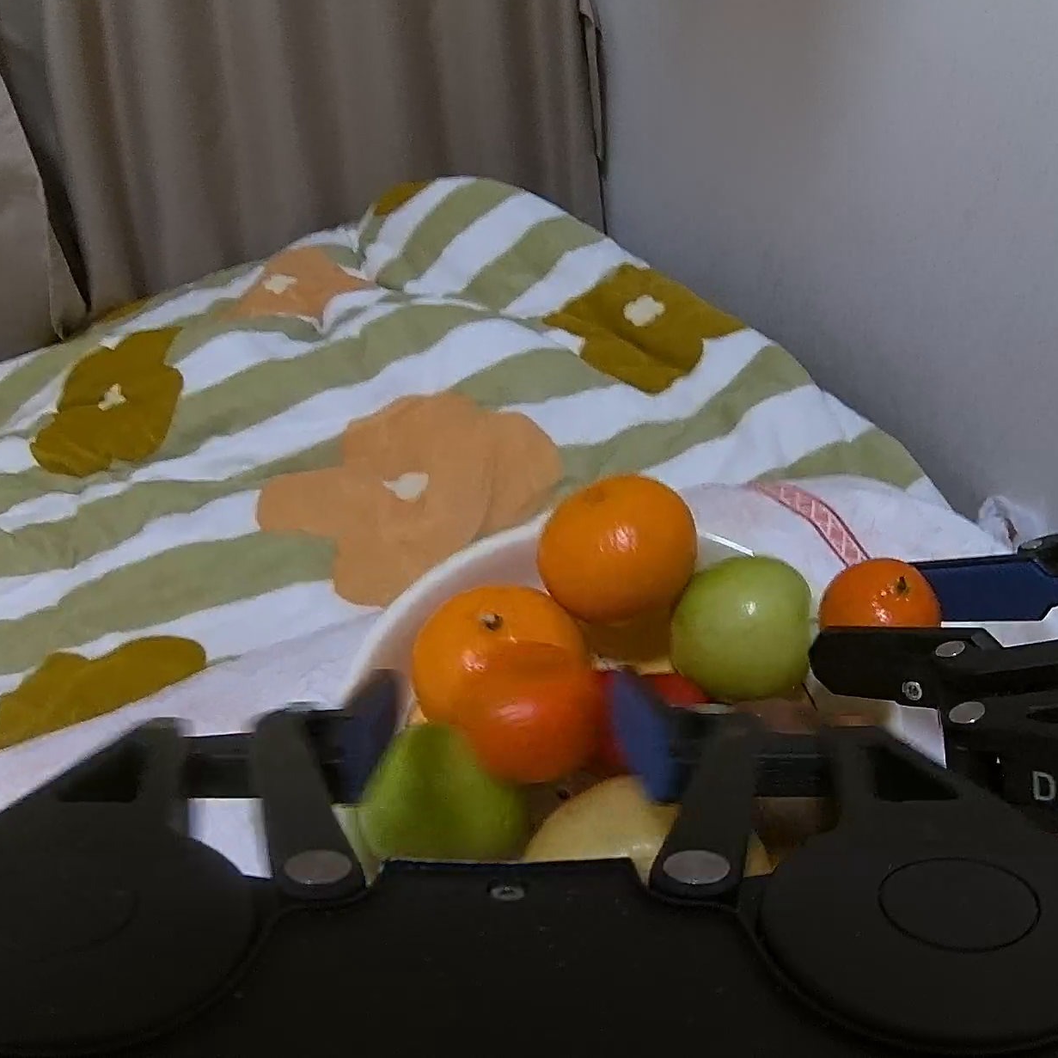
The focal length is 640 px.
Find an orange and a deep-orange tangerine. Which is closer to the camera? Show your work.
Orange: pixel (617, 547), depth ≈ 21.8 cm
Deep-orange tangerine: pixel (535, 727), depth ≈ 16.6 cm
Depths: 16.6 < 21.8
Closer: deep-orange tangerine
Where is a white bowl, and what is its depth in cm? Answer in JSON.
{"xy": [415, 602], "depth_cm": 24.2}
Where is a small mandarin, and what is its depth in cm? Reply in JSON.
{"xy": [879, 598], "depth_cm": 14.8}
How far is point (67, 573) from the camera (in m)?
0.564
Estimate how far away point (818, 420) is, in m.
0.557
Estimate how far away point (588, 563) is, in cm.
22.0
